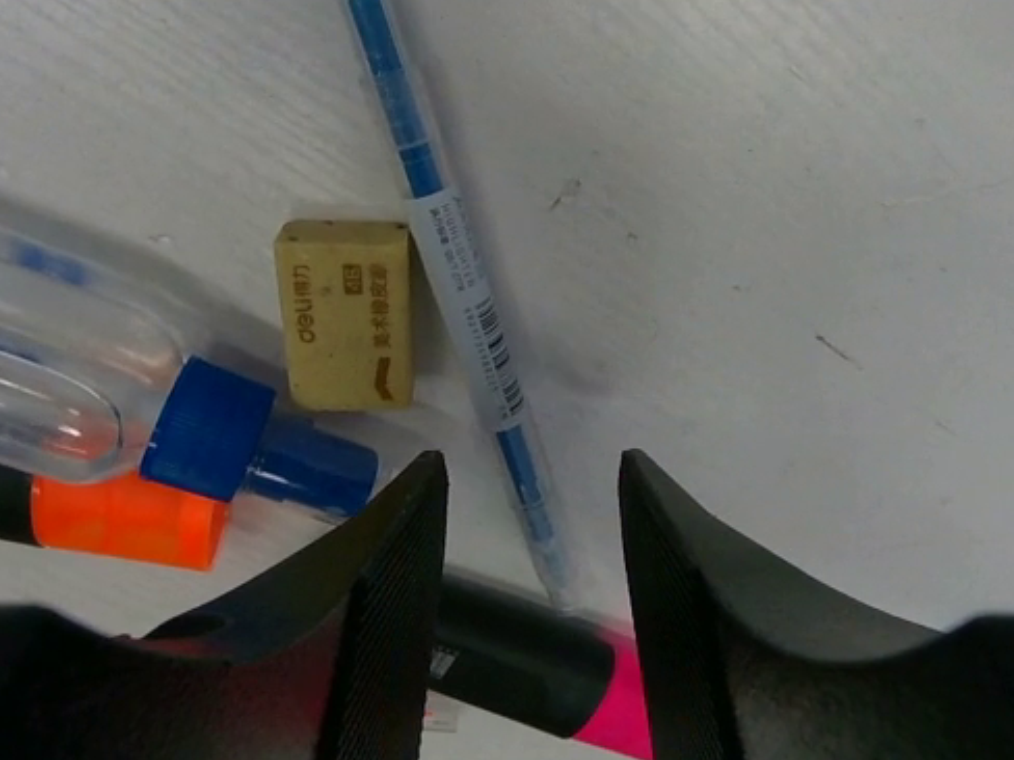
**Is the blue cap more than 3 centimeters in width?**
no

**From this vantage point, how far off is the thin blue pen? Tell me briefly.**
Estimated at 13.9 centimeters.

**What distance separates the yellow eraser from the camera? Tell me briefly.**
Maybe 14.0 centimeters.

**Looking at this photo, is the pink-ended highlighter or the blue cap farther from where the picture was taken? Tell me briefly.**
The pink-ended highlighter is the more distant one.

